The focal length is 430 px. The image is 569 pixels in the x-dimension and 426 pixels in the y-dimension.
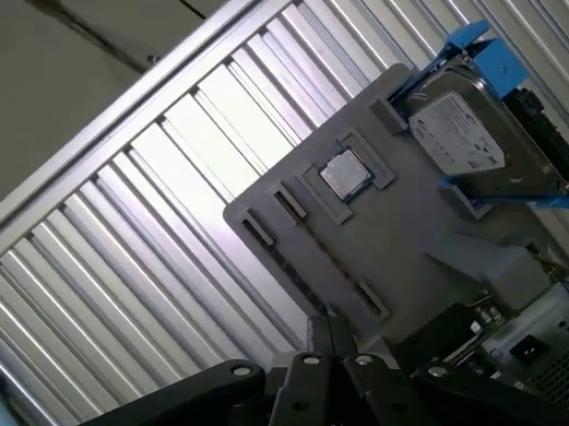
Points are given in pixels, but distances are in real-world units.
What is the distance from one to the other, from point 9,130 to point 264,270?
3.416ft

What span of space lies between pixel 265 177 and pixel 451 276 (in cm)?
18.5

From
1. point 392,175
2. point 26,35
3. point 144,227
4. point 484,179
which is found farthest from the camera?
point 26,35

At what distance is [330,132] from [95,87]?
0.94 metres

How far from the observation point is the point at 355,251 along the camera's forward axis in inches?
14.77

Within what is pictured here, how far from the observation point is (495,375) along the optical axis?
33.1cm

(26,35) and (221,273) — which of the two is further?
(26,35)

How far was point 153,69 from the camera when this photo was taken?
37.5 cm

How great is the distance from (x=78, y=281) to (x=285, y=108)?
0.794 feet

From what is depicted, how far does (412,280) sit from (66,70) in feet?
3.53

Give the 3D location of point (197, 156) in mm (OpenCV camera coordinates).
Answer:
(-77, -49, 382)

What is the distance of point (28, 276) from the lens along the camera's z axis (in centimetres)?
39.2

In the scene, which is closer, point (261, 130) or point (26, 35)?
point (261, 130)

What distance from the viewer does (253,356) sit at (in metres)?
0.39

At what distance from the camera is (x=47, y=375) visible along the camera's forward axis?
39.9cm

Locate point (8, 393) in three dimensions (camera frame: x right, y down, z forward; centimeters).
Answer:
(-25.5, 16.7, 40.1)

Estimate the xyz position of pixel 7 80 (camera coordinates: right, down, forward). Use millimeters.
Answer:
(-707, -338, 1111)

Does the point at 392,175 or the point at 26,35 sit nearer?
the point at 392,175

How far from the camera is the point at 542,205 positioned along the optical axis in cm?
25.8

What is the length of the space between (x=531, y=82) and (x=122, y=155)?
36.4cm

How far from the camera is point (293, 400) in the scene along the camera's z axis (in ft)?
0.30

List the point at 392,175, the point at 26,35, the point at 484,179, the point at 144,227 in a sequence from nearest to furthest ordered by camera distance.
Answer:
the point at 484,179, the point at 392,175, the point at 144,227, the point at 26,35

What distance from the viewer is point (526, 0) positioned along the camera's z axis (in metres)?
0.37
